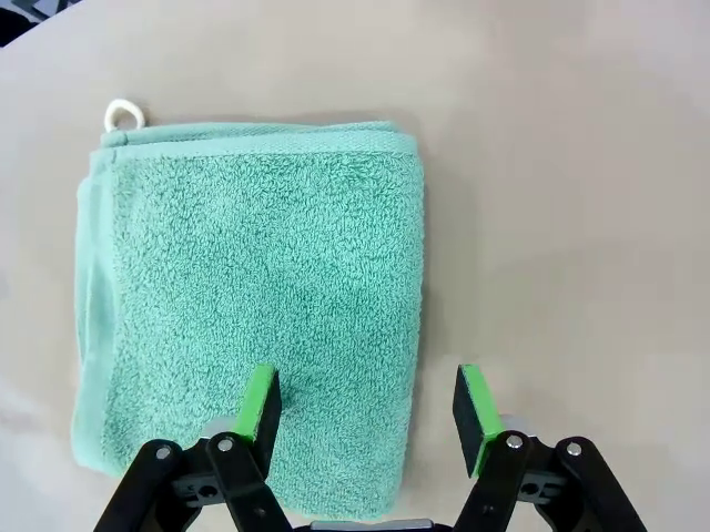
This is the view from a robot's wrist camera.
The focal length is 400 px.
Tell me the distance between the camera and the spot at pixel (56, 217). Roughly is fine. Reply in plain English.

That's 20 cm.

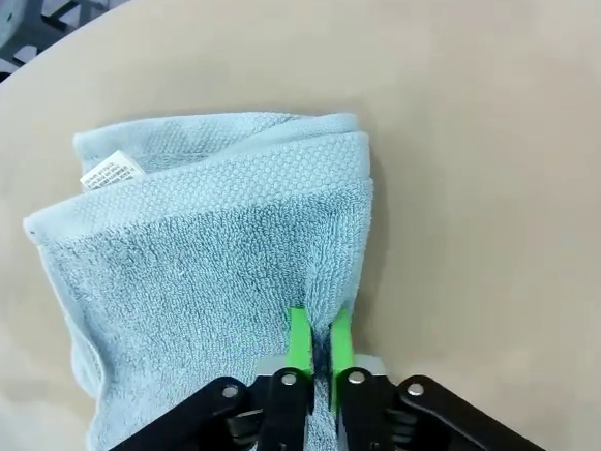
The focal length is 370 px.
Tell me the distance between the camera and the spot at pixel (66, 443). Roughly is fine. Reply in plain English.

That's 25 cm.

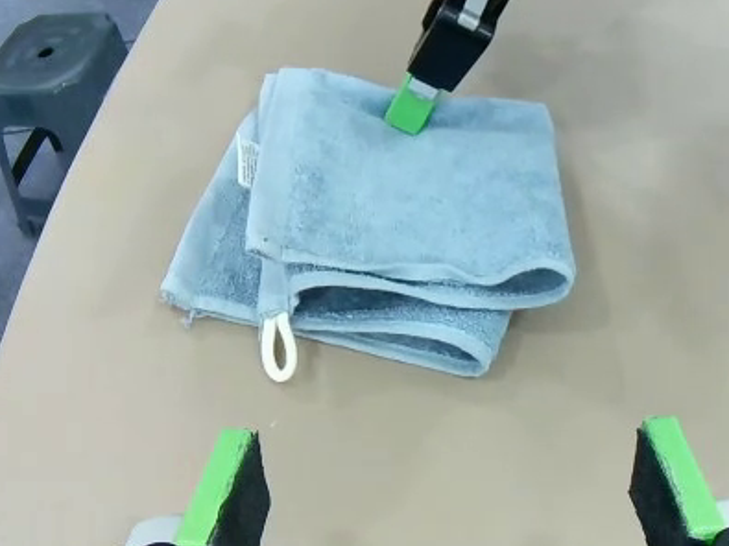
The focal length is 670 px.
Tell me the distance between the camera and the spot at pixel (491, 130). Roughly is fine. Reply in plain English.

That's 37 cm.

